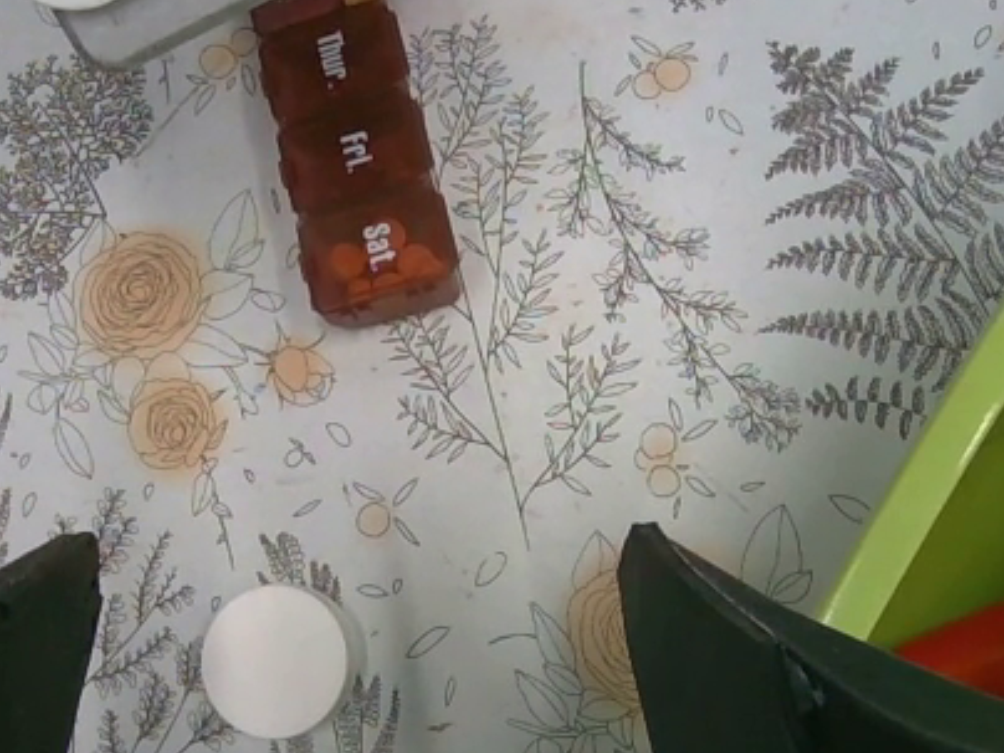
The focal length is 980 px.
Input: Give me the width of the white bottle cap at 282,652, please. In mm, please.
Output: about 38 millimeters
